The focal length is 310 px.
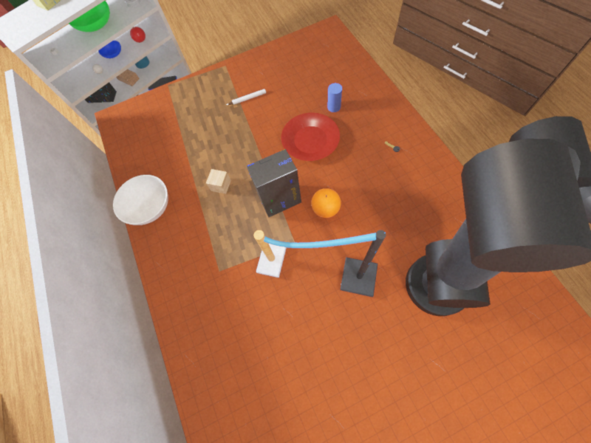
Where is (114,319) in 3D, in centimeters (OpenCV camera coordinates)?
(-44.4, 24.0, 76.9)

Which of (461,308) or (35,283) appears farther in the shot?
(461,308)

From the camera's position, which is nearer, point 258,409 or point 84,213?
point 258,409

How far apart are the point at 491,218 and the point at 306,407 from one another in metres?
0.558

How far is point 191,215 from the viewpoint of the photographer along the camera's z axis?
86.3 centimetres

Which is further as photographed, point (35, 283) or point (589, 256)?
point (35, 283)

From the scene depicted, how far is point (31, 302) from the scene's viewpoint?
4.811 feet

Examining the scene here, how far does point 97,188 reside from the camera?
1.002 m

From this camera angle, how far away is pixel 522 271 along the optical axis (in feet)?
1.214

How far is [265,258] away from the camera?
78.4 centimetres

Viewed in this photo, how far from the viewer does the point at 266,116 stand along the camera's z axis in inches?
38.40

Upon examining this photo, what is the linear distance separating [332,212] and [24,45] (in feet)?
4.177

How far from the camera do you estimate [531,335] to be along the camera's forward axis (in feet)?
2.257

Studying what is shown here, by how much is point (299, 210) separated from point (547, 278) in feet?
1.999

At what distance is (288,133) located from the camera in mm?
928

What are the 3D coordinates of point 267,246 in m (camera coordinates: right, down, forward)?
(-0.060, 0.054, 0.680)

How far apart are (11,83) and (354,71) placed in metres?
0.967
